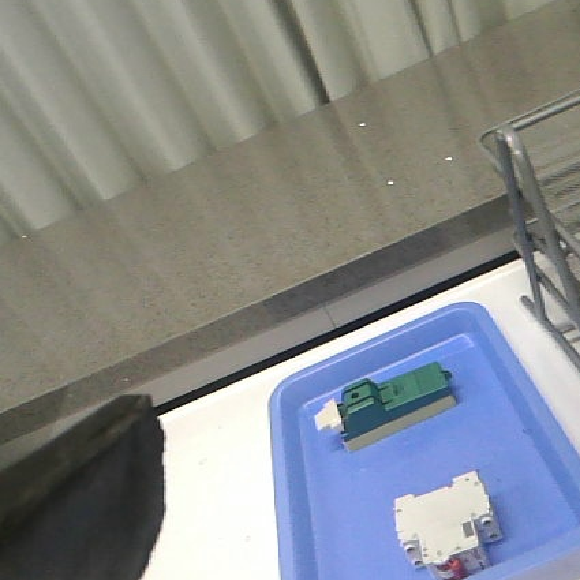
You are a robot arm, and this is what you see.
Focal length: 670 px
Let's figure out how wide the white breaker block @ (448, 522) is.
roughly 72 mm

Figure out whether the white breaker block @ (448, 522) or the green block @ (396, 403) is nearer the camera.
It looks like the white breaker block is nearer.

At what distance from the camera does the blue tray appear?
It's 577 mm away.

